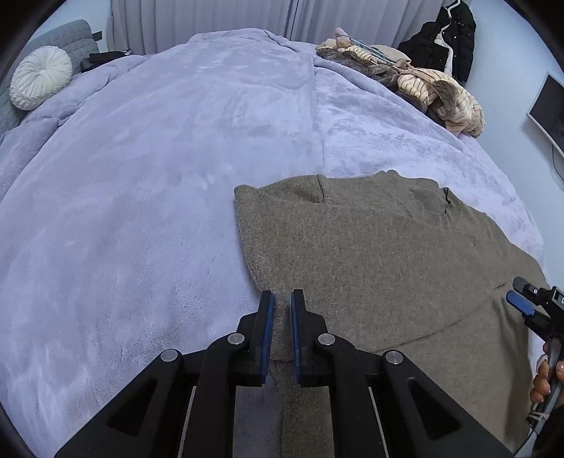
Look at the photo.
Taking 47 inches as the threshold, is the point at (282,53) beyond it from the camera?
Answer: no
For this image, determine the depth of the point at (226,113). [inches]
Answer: approx. 10.6 inches
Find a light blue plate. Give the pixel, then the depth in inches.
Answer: I don't see the light blue plate anywhere in the frame.
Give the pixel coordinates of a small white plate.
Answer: The camera can't see the small white plate from here.
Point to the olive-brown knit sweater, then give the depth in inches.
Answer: (370,254), 7.3 inches
